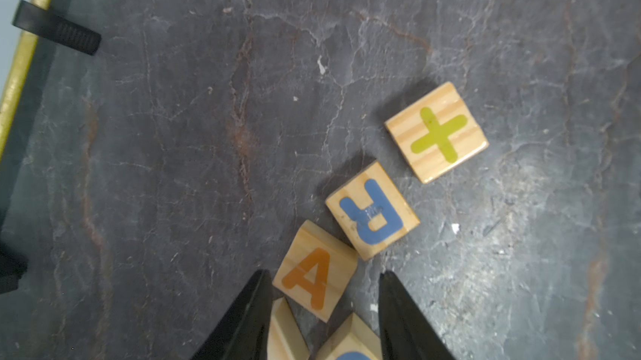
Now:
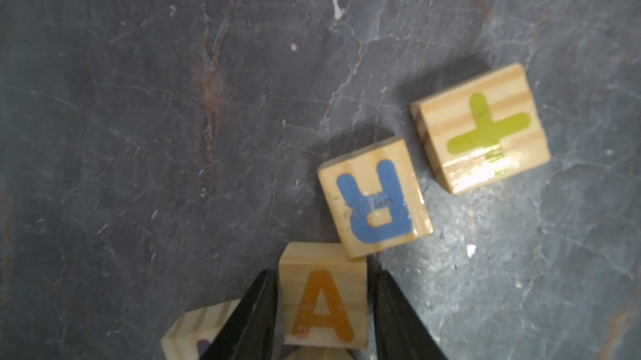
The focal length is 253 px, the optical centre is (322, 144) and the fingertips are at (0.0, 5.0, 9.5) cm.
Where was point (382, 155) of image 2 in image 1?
[366, 177]
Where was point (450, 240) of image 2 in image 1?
[436, 222]
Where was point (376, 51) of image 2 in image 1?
[353, 90]
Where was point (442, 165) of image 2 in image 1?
[410, 163]
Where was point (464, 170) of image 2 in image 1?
[427, 163]
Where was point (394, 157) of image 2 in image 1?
[375, 176]
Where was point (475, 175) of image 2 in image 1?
[436, 166]
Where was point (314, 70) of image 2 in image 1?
[312, 112]
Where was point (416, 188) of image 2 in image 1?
[397, 193]
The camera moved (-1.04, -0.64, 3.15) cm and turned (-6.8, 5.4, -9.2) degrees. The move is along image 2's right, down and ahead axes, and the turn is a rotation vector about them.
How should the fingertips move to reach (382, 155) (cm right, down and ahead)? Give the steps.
Match in image 1: (366, 177)
Lens distortion: small
With the camera's turn undone = (366, 177) rotated by (6.8, -5.4, 9.2) degrees = (338, 151)
Disparity in x = 338 − 382 = -44 px
Pixels from centre = 338 − 322 = 16 px
Depth = (focal length × move right − pixels from centre × move ahead) ÷ disparity = (253 × (-1.04) − 16 × 3.15) ÷ (-44) = (-263.12 − 50.4) ÷ (-44) = -313.52 ÷ (-44) = 7.1 cm
Right of the camera = (x − centre x) × depth ÷ focal length = (382 − 322) × 7.1 ÷ 253 = 1.7 cm
Down from the camera = (y − centre y) × depth ÷ focal length = (155 − 144) × 7.1 ÷ 253 = 0.3 cm
Offset = (right, down, depth) − fingertips = (1.7, 0.3, 7.1) − (0.0, 5.0, 9.5) = (1.7, -4.7, -2.4) cm
Between the fingers? no
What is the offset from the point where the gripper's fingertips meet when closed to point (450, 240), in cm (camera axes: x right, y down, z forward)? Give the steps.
Match in image 1: (436, 222)
Lens distortion: small
With the camera's turn undone = (436, 222) rotated by (6.8, -5.4, 9.2) degrees = (395, 202)
Disparity in x = 395 − 450 = -55 px
Pixels from centre = 395 − 322 = 73 px
Depth = (focal length × move right − pixels from centre × move ahead) ÷ disparity = (253 × (-1.04) − 73 × 3.15) ÷ (-55) = (-263.12 − 229.95) ÷ (-55) = -493.07 ÷ (-55) = 9.0 cm
Right of the camera ≈ 4.5 cm
Down from the camera ≈ 3.2 cm
Offset = (right, down, depth) − fingertips = (4.5, 3.2, 9.0) − (0.0, 5.0, 9.5) = (4.5, -1.8, -0.5) cm
Between the fingers? no
